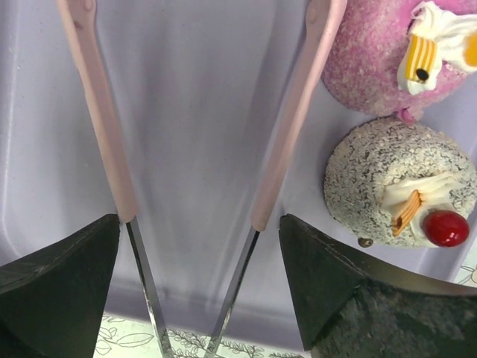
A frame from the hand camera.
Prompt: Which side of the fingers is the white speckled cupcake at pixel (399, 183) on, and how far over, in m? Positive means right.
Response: 0.073

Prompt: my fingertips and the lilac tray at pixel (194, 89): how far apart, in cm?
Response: 5.9

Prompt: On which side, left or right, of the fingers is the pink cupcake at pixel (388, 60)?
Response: right

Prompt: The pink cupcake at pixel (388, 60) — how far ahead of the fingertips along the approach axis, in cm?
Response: 1.8

